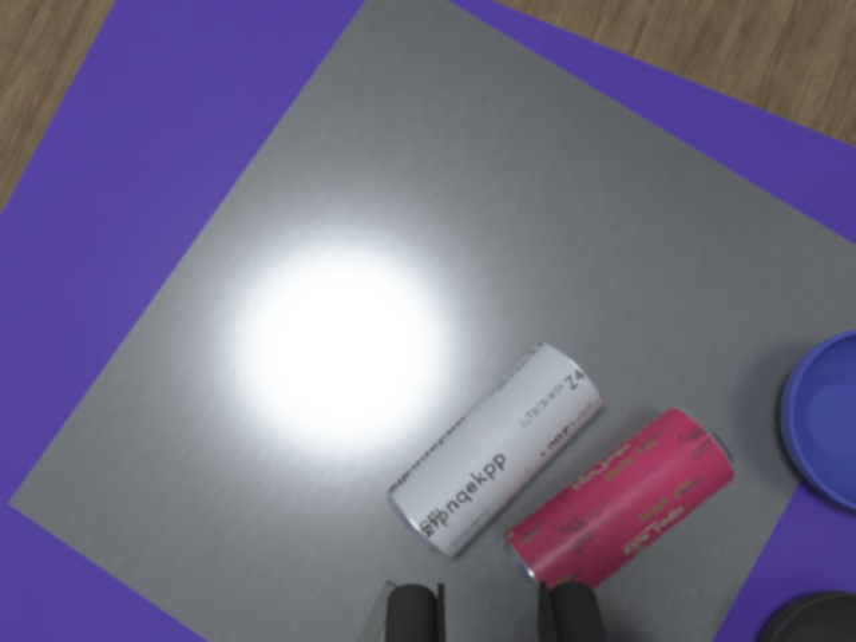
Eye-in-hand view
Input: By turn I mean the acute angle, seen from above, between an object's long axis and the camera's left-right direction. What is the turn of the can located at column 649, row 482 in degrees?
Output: 36
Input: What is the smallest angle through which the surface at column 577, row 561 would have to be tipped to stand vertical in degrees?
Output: 85
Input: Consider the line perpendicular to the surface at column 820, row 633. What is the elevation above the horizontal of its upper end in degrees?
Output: 90
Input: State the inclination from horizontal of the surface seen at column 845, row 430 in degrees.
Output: 0
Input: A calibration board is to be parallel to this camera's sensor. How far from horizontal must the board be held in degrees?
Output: 8
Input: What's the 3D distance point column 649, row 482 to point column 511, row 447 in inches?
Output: 3.1
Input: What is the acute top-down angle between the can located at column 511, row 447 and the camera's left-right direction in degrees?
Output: 44
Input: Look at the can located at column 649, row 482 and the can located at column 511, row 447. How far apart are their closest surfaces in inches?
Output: 0.5
